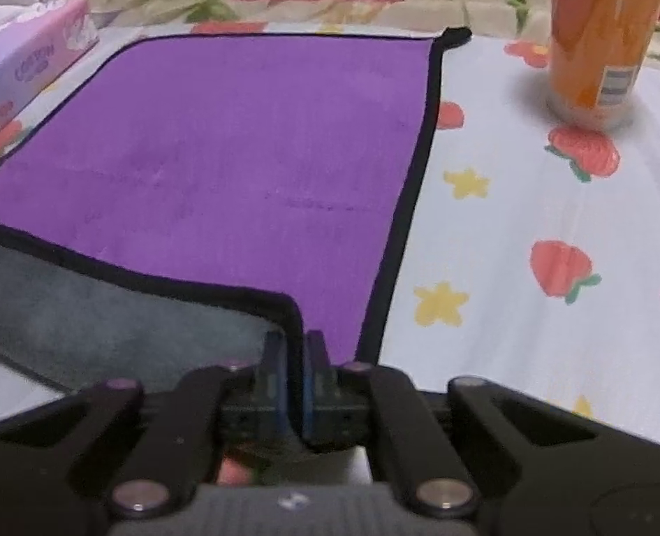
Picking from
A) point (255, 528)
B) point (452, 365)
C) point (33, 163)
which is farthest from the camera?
point (33, 163)

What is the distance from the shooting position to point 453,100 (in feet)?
1.069

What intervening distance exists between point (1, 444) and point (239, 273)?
0.184 metres

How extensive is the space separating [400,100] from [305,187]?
0.324 ft

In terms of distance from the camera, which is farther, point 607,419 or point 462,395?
point 607,419

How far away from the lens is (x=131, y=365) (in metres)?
0.173

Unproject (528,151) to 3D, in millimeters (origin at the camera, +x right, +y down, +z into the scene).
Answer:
(119, -67, 288)

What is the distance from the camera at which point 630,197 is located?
0.256 meters

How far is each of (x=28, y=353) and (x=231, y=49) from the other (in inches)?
11.78

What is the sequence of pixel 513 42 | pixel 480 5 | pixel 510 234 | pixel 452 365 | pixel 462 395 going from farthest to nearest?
pixel 480 5
pixel 513 42
pixel 510 234
pixel 452 365
pixel 462 395

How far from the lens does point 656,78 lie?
33.2cm

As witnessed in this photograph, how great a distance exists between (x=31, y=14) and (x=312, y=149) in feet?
1.092

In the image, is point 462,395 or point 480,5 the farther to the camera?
point 480,5

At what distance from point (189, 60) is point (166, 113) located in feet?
0.263

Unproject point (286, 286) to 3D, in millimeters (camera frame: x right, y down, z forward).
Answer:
(-20, 8, 237)

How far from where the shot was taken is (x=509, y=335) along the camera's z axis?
0.212 meters

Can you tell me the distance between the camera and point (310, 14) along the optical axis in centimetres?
47.8

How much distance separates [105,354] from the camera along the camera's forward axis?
17.5cm

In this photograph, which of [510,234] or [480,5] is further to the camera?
[480,5]

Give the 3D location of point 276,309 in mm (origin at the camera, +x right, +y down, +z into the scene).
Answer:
(-16, 12, 155)

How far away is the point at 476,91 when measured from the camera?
1.086 ft

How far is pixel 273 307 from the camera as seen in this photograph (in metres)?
0.156

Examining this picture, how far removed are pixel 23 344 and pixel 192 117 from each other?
7.93 inches
